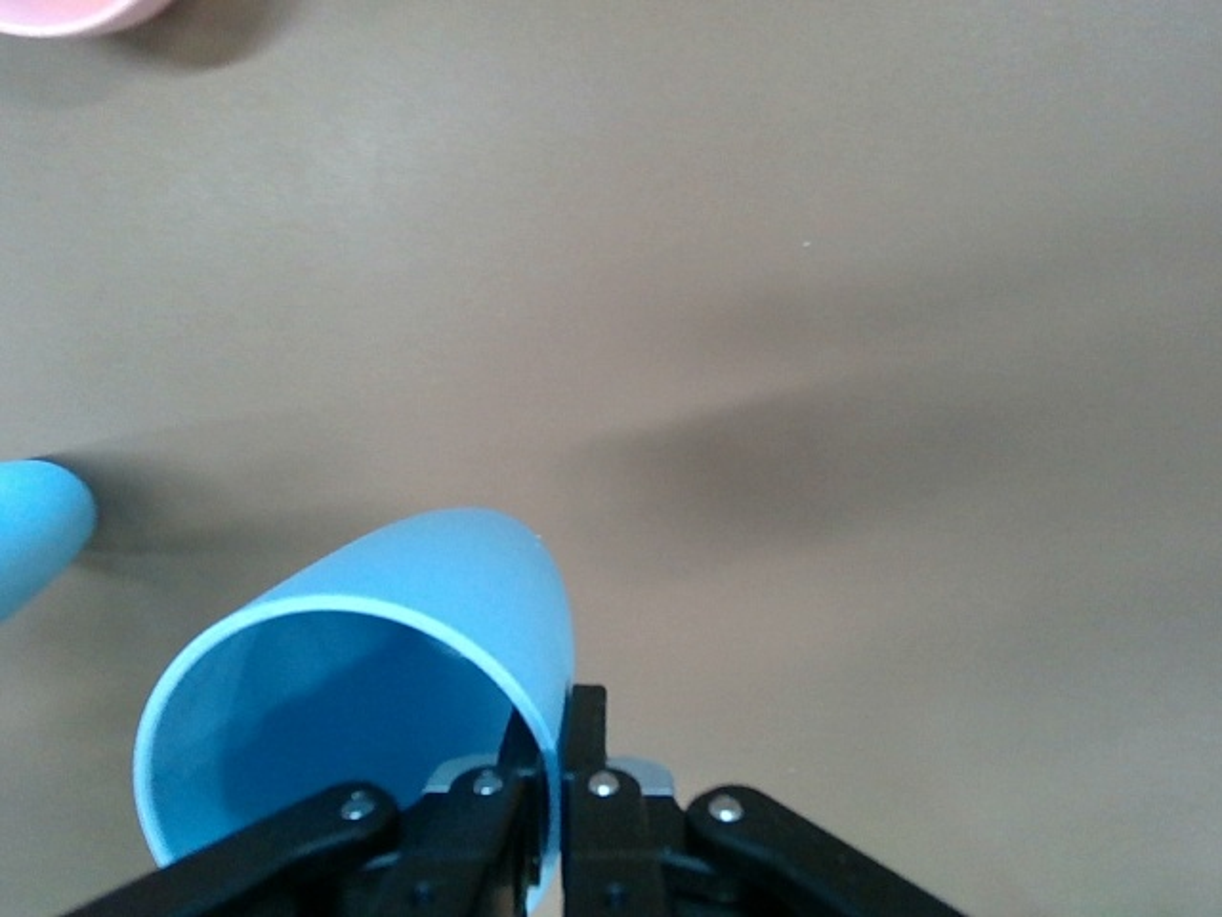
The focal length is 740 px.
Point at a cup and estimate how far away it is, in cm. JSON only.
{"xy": [388, 663], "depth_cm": 21.3}
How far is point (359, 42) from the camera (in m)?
0.325
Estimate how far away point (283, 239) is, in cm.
35.2
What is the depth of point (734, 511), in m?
0.399
